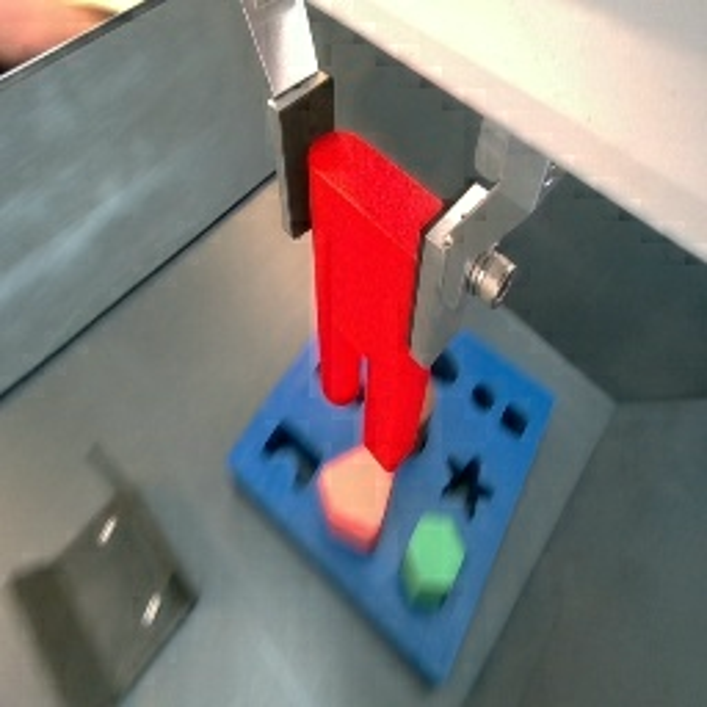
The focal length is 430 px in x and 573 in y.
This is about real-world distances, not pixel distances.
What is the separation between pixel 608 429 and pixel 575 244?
0.151 metres

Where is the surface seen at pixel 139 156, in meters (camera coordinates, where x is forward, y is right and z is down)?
(0.533, -0.257, -0.185)

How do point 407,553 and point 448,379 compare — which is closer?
point 407,553

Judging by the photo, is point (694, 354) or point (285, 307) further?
point (285, 307)

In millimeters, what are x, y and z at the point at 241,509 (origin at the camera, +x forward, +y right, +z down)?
(425, -103, 116)

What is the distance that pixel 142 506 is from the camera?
0.425 meters

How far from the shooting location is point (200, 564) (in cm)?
40.3

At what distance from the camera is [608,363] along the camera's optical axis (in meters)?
0.462

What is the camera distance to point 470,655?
372 mm

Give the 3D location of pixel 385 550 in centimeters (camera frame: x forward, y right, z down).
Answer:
(36.0, 3.3, 12.4)

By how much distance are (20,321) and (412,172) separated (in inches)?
18.93

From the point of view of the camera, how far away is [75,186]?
500 mm

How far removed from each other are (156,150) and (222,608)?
1.374 ft

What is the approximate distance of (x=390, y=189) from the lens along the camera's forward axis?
4.97 inches

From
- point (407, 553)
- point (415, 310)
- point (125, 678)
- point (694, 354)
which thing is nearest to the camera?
point (415, 310)

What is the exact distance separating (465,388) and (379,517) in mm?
154

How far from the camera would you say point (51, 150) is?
486mm

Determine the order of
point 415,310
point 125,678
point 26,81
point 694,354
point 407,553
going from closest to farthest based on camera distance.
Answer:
point 415,310 < point 407,553 < point 125,678 < point 694,354 < point 26,81

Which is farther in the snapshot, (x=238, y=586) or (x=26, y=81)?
(x=26, y=81)

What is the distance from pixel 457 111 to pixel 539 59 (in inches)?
18.45

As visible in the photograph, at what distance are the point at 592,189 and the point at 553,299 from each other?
9.8 cm

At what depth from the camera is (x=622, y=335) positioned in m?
0.443

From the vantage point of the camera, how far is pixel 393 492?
0.381 metres
